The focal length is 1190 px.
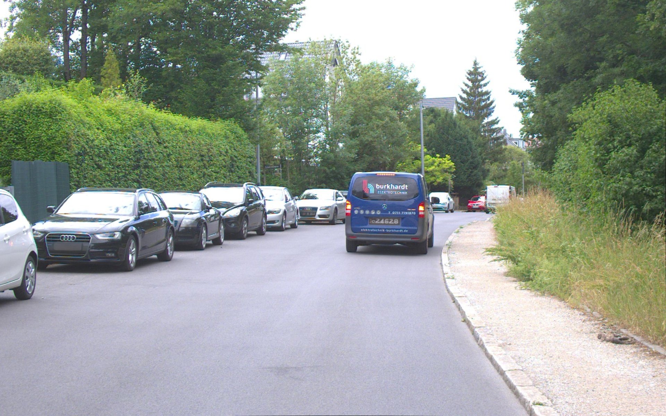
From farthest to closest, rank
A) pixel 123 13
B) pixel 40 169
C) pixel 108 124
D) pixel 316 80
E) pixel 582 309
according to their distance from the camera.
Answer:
pixel 316 80 → pixel 123 13 → pixel 108 124 → pixel 40 169 → pixel 582 309

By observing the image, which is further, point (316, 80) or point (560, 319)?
point (316, 80)

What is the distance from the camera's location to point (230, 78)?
4783 centimetres

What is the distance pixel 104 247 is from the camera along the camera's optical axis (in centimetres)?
1969

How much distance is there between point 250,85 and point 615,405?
134ft

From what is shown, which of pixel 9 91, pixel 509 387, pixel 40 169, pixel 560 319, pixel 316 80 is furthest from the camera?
pixel 316 80

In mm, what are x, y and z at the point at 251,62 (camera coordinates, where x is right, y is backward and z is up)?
(-3264, -49087, 5810)

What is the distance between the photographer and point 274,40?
172 feet

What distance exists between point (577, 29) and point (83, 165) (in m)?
18.1

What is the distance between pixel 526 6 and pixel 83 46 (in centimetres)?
2138

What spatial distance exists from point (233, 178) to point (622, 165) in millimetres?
23587

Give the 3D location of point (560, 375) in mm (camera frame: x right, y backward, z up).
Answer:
(1792, -9267, -1331)

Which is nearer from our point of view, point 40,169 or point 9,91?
point 40,169

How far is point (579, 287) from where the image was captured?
14.9 m

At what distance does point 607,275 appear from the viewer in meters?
13.2

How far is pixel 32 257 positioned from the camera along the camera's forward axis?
1498 centimetres

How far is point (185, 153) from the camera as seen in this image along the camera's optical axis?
37602 millimetres

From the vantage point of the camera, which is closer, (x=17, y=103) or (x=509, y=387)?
(x=509, y=387)

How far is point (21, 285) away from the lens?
14.6 m

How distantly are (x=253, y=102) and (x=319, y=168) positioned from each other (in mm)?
26292

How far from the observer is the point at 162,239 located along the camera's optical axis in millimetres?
21557

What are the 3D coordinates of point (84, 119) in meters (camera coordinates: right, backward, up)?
(-6.06, -29.19, 2.07)

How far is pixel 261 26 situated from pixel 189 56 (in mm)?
3896
